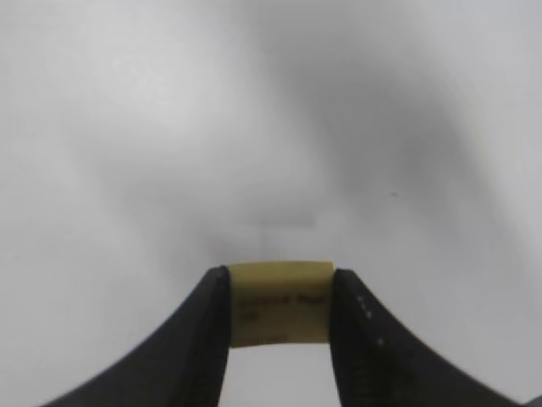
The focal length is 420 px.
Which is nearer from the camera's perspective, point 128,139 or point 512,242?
point 128,139

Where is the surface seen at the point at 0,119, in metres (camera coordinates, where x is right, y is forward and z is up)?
(-0.093, 0.145, 0.024)

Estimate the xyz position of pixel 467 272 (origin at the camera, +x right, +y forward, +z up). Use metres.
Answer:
(0.085, 0.180, -0.036)

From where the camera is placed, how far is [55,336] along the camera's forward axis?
173 mm

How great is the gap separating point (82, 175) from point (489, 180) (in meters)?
0.16

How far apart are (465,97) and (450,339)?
10.9 cm

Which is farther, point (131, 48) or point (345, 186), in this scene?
point (345, 186)

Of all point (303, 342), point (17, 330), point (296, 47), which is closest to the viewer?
point (303, 342)

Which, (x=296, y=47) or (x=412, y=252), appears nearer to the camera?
(x=296, y=47)

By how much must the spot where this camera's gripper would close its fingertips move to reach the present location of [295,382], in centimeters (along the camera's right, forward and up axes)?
(0.8, 7.1, -5.3)

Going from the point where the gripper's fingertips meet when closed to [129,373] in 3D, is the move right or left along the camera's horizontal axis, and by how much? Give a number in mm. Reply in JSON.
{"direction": "left", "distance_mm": 26}

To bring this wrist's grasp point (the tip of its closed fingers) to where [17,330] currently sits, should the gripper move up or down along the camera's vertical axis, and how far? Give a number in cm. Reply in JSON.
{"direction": "down", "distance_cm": 2.2}

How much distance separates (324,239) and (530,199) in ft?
0.28

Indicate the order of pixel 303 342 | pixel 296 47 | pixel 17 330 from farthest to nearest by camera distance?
pixel 17 330, pixel 296 47, pixel 303 342

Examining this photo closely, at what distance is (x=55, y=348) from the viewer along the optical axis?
175 mm

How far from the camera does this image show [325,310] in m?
0.12

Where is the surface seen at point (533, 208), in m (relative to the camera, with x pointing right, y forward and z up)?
(0.108, 0.173, -0.008)

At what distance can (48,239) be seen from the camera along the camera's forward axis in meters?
0.16

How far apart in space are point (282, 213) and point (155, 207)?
49mm

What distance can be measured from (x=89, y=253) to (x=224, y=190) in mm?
58

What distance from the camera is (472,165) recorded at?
0.540 ft

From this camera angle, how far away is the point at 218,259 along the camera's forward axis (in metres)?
0.17

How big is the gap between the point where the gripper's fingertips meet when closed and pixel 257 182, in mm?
55

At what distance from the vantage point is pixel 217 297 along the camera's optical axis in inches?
3.91

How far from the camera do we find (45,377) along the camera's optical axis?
0.18 m

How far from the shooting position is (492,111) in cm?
15.8

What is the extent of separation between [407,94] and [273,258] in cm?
8.2
